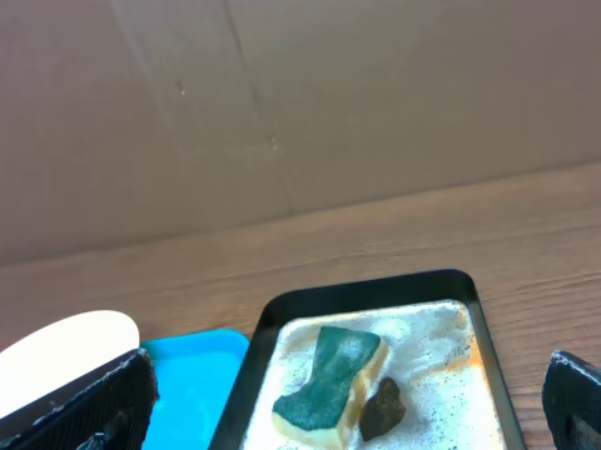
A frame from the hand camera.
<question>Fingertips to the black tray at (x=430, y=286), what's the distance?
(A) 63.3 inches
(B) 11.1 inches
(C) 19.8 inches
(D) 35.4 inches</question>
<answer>B</answer>
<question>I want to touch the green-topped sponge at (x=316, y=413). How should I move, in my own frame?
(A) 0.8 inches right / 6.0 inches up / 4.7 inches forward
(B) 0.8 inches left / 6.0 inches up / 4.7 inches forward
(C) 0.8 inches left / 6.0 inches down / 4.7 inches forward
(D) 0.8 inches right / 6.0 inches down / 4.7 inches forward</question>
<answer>C</answer>
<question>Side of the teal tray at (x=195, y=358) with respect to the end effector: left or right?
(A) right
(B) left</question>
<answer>B</answer>
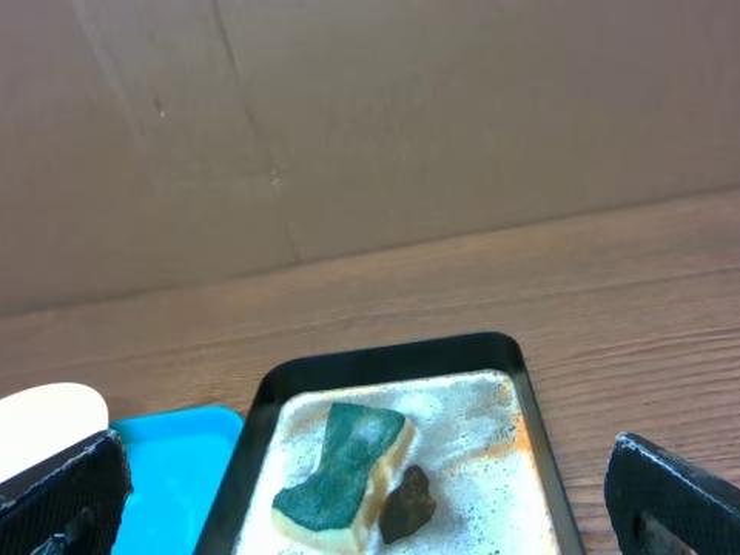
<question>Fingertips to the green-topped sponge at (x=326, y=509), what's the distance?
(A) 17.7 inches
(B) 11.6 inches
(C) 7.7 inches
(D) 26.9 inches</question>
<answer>C</answer>
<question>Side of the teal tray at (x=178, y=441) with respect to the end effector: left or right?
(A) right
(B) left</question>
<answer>B</answer>
